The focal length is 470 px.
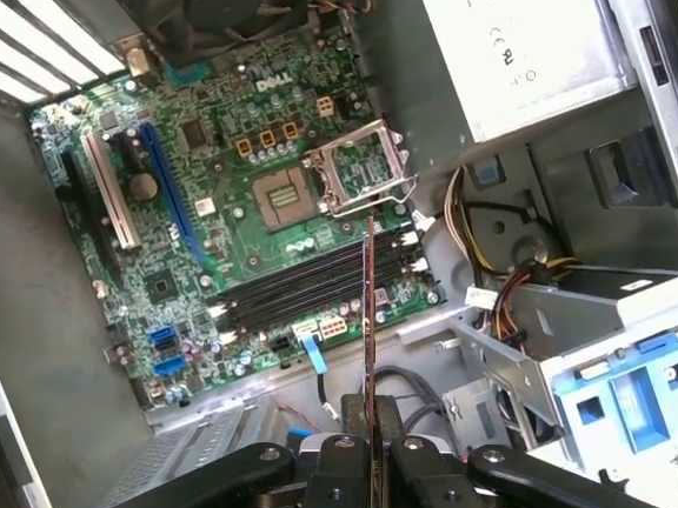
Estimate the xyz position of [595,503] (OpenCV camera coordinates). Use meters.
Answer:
(0.049, 0.047, 0.086)

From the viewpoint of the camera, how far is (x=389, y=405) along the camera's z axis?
0.515ft

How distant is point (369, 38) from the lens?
12.92 inches

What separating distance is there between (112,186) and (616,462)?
348 millimetres

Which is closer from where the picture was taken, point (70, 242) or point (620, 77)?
point (620, 77)

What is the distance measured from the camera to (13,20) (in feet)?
0.84

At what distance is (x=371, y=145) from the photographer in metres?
0.35

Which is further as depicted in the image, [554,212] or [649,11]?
[554,212]

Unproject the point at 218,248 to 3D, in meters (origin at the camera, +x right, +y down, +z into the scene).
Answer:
(-0.091, -0.004, 0.352)

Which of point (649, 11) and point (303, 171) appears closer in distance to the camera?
point (649, 11)

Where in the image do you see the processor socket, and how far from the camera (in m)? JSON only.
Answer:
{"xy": [365, 167], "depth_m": 0.355}

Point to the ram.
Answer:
(367, 296)

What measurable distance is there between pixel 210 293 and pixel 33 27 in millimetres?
197

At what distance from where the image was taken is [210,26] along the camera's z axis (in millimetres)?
268

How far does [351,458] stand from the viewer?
0.357 ft

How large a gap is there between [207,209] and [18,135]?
144 millimetres

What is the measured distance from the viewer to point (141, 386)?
0.35 meters

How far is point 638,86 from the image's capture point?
0.713 feet

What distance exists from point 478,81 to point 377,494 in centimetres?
17.9
